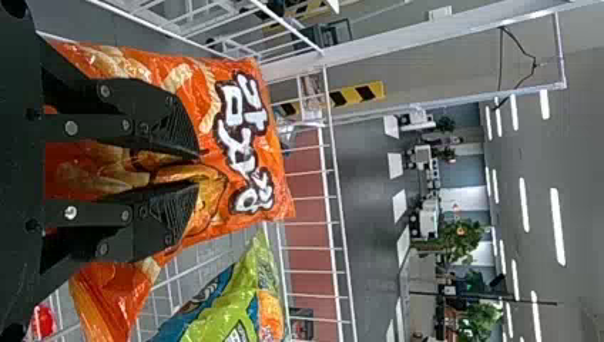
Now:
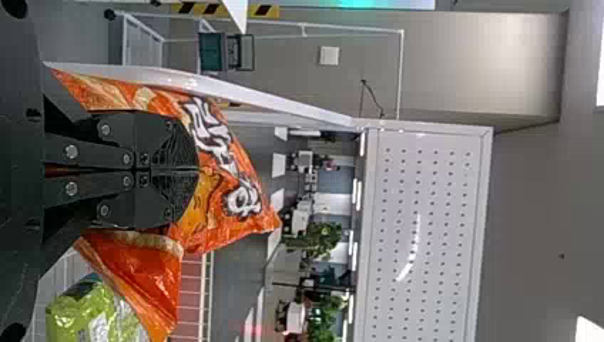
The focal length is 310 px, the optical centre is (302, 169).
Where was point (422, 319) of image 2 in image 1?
out of view
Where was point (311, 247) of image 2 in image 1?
[447, 249]
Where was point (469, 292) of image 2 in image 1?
out of view
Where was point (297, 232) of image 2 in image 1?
[427, 235]
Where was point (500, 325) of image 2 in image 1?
out of view
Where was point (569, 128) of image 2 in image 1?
out of view
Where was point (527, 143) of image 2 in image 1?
out of view
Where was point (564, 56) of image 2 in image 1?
out of view
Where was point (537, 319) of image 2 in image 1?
out of view
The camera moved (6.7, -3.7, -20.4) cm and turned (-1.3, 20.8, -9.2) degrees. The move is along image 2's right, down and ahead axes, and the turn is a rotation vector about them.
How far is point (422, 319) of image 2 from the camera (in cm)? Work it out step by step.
In image 1: out of view, so can't triangulate
Depth ≈ 51.3 cm
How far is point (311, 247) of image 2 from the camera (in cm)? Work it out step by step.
In image 1: (447, 249)
Lens distortion: small
Corrected for the turn = (447, 249) rotated by (1.3, -20.8, 9.2) degrees = (313, 247)
Shift in x = 313 - 311 = 2 px, too small to triangulate
Depth ≈ 868.7 cm
